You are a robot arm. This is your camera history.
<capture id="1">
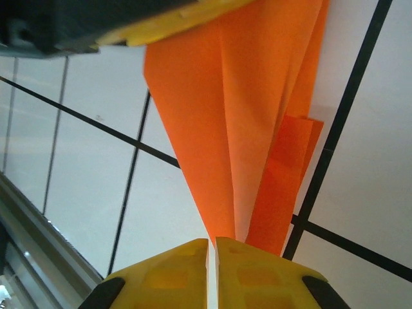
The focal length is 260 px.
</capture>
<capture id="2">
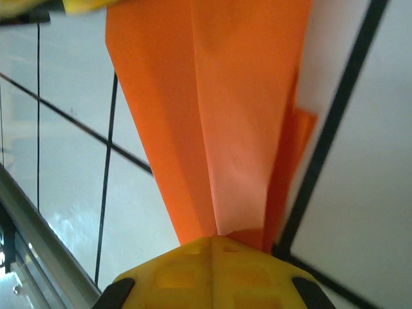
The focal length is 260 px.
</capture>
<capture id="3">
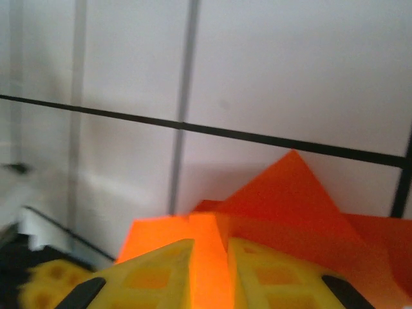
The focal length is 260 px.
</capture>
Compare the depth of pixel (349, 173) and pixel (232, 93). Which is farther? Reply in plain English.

The more distant is pixel (232, 93).

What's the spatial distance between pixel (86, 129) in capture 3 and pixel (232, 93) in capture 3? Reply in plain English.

That's roughly 11.9 centimeters.

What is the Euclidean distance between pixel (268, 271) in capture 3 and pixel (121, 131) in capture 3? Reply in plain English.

~12.8 centimeters

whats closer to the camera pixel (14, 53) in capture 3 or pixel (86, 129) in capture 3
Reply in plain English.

Looks like pixel (86, 129) in capture 3.

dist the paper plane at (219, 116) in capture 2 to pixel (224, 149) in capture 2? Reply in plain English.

Looks like 1.1 centimeters.

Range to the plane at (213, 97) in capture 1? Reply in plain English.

I'd say 11.9 centimeters.

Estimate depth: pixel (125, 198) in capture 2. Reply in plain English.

About 13.1 centimeters from the camera.

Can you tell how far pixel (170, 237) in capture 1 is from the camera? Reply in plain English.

Roughly 13.8 centimeters from the viewpoint.

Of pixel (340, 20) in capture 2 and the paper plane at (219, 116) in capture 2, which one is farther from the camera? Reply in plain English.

the paper plane at (219, 116) in capture 2

